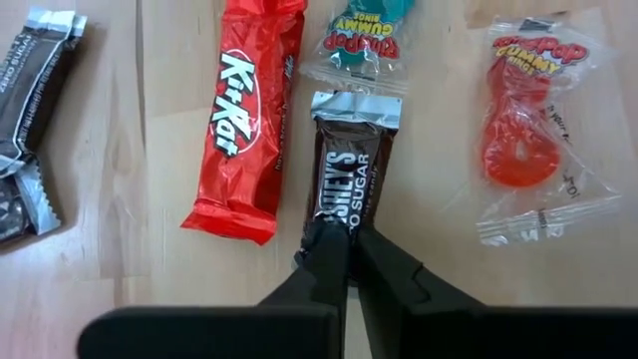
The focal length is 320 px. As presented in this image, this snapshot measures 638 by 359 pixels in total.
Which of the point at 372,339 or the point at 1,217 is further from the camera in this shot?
the point at 1,217

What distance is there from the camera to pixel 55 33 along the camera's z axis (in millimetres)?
138

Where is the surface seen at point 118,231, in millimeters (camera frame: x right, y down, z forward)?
(-83, 20, 130)

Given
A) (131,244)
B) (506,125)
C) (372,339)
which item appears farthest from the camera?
(131,244)

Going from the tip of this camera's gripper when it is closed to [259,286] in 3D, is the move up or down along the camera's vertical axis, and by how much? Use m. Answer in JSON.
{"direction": "down", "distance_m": 0.019}

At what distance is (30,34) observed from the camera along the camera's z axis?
0.139 m

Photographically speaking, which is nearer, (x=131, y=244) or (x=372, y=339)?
(x=372, y=339)

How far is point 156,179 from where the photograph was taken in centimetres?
13.0

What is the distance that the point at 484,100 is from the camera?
11.2 cm

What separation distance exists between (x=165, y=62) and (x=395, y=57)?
94 mm

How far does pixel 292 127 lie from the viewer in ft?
0.402

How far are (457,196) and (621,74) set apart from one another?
0.219 feet

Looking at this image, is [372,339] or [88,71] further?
[88,71]

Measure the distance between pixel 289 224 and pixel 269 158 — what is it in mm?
27

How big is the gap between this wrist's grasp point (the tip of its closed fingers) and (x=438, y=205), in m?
0.032

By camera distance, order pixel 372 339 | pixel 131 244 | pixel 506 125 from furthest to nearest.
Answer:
1. pixel 131 244
2. pixel 506 125
3. pixel 372 339

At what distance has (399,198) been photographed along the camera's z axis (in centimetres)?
11.3

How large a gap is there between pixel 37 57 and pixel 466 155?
17.6 cm

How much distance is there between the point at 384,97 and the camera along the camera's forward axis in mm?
111

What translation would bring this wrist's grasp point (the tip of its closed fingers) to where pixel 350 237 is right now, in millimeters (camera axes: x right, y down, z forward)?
(-2, -3, -13)

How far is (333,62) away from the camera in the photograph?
122 mm

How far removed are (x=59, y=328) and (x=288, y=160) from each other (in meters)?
0.116

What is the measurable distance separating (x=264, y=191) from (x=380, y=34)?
0.071 m

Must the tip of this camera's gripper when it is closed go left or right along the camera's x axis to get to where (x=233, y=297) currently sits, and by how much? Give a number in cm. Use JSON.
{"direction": "left", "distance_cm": 4.3}

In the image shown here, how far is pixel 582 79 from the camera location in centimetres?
10.7

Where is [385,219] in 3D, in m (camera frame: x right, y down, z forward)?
(0.022, 0.013, 0.113)

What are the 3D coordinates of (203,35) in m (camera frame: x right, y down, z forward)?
(-0.049, -0.061, 0.133)
